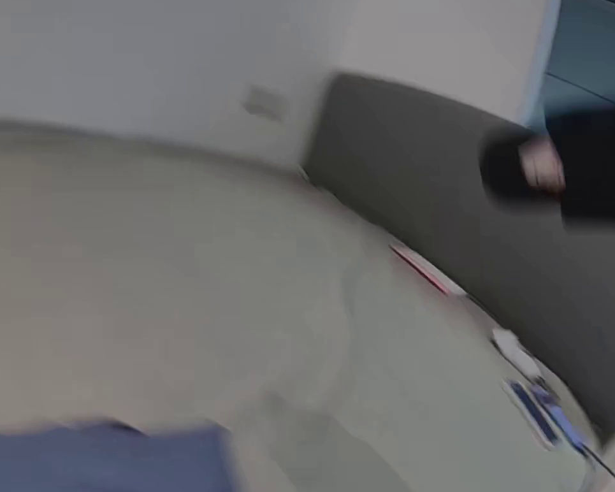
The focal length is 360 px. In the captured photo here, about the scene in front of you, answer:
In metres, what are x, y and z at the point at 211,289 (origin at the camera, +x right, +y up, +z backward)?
(-0.133, -0.058, -0.488)

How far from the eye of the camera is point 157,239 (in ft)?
1.867

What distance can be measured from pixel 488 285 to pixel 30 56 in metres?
1.569

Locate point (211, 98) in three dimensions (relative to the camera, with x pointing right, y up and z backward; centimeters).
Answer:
(-32.3, 57.6, -130.5)

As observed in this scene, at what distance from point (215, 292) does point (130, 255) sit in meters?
0.141

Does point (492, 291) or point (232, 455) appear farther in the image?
point (492, 291)

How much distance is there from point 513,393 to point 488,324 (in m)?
0.335

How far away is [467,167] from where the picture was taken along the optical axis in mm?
1093

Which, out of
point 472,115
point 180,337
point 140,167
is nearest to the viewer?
point 180,337

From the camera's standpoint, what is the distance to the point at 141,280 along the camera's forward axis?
43.7cm

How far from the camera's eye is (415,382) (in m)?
0.493

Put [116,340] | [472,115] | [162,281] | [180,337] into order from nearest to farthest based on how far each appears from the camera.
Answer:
[116,340], [180,337], [162,281], [472,115]

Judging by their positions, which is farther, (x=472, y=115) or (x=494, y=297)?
(x=472, y=115)

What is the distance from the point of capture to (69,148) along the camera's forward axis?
3.138 ft

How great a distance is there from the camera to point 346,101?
153.5 cm

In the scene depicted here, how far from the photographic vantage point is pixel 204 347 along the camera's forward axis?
368 mm

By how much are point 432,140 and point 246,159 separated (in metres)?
0.727

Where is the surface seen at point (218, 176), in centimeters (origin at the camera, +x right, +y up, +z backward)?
(-28.3, 23.8, -117.9)

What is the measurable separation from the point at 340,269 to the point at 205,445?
56.3cm

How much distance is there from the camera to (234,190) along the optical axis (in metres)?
1.068

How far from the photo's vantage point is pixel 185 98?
1.250 metres

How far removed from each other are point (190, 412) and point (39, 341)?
16.6cm
